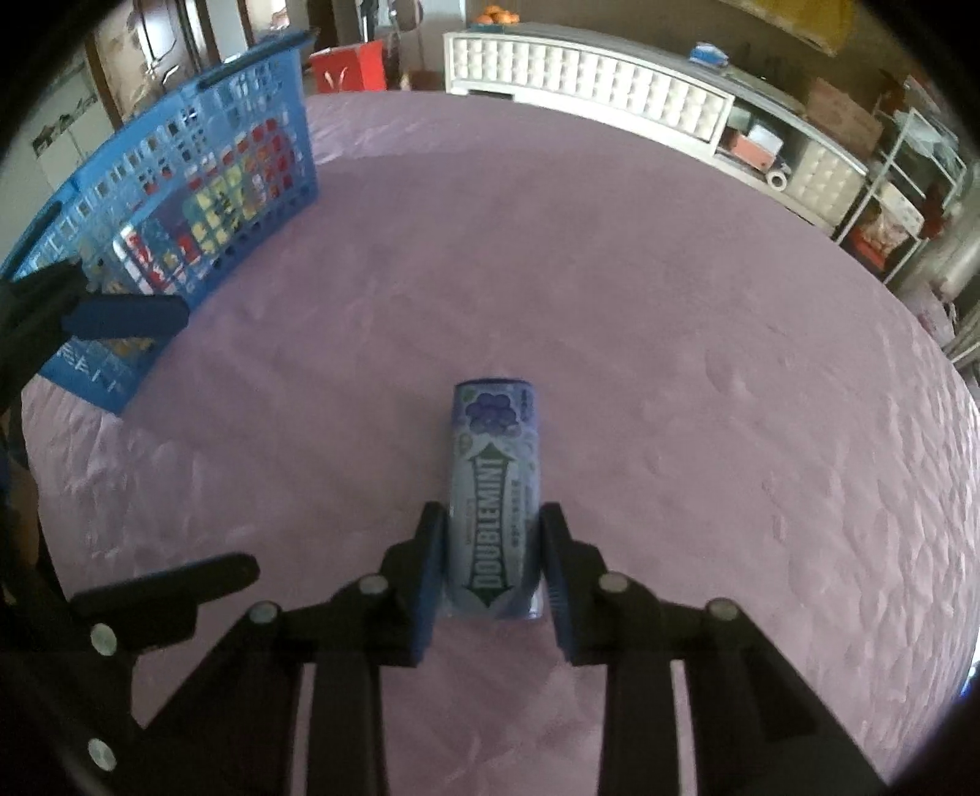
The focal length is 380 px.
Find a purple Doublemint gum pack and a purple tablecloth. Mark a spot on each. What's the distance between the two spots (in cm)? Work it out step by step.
Purple Doublemint gum pack: pixel (493, 466), depth: about 12.2 cm
Purple tablecloth: pixel (613, 276), depth: about 18.8 cm
Gap across the image: about 11.4 cm
Depth gap = 18.8 - 12.2 = 6.6 cm
Straight-line distance = sqrt(gap across the image^2 + depth gap^2) = sqrt(11.4^2 + 6.6^2) = 13.2 cm
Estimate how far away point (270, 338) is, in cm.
17.2
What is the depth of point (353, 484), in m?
0.14
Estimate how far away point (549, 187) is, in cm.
22.4
